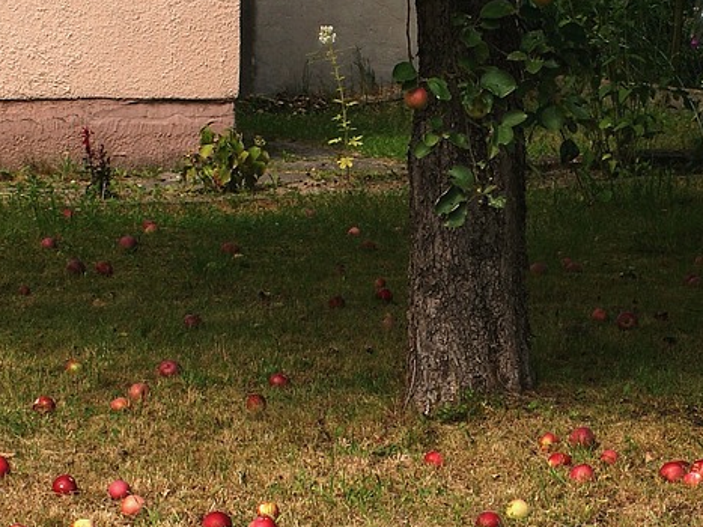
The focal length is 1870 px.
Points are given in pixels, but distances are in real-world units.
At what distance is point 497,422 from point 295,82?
11.4 m

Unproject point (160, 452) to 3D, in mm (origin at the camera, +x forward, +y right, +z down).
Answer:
(6476, -659, 654)

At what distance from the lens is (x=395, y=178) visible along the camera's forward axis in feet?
44.1

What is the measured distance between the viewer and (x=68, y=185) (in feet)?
42.2

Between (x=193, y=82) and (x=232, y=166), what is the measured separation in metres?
0.92

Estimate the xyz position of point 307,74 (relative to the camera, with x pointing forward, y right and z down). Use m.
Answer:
(17.89, -0.41, -1.78)

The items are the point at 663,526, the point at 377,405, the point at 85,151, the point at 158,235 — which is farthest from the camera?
the point at 85,151

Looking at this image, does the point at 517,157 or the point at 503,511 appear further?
the point at 517,157

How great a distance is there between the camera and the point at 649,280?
9.54 m

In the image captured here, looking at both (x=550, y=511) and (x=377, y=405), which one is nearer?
(x=550, y=511)

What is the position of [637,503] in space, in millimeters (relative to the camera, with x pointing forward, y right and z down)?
(5849, 906, 761)

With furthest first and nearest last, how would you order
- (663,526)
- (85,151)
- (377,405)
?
(85,151) > (377,405) > (663,526)

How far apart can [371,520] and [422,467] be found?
1.92 feet

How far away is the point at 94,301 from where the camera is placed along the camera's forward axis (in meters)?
9.10

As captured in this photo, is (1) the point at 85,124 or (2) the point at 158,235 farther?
(1) the point at 85,124

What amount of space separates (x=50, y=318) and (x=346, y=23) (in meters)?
9.57

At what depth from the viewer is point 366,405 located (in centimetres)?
706

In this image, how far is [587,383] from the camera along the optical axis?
7.34 meters

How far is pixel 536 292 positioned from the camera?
9.15 meters

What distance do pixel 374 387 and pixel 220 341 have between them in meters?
1.08

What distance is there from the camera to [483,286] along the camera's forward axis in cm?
688

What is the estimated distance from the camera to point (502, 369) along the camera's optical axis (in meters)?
6.99

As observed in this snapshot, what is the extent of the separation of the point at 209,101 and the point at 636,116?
7.32 metres
